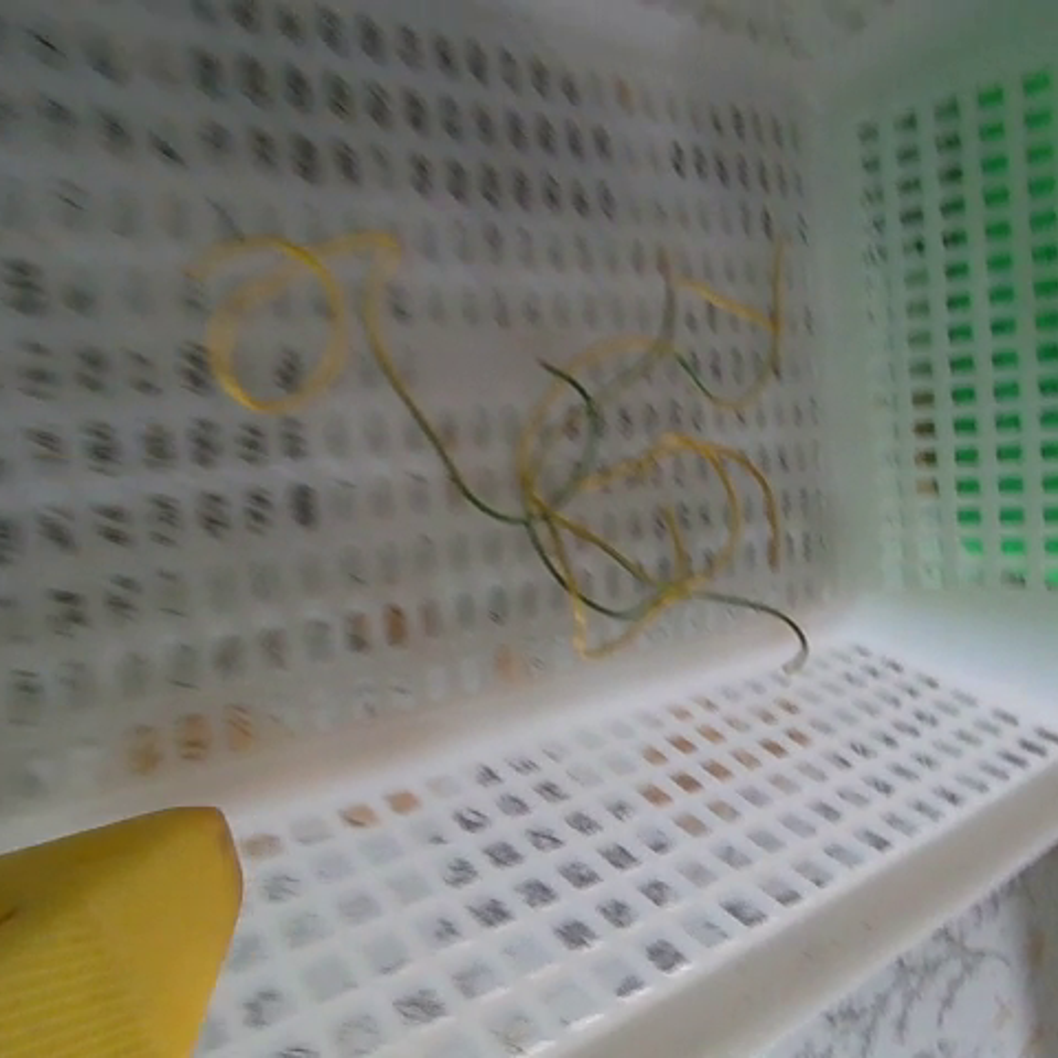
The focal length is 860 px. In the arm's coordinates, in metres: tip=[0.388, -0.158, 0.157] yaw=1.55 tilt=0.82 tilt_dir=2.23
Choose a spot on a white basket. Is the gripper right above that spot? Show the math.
White basket: at (342, 629)
Going straight down, the gripper lands at: (284, 692)
Error right in the picture: about 0.014 m
Error up in the picture: about 0.014 m
Picture right, in the arm's axes = (cos(yaw), sin(yaw)) = (cos(1.55), sin(1.55)) = (0.021, 1.000)
Picture up, in the arm's axes = (-sin(yaw), cos(yaw)) = (-1.000, 0.021)
Move = error right * picture right + error up * picture up = 0.014 * (0.021, 1.000) + 0.014 * (-1.000, 0.021) = (-0.014, 0.014) m
Goal = tip + move = (0.388, -0.158) + (-0.014, 0.014) = (0.374, -0.144) m
Distance to move = sqrt((-0.014)^2 + 0.014^2) = 0.01980 m
Lined up (within 0.02 m)? 0.01980 < 0.02, so yes
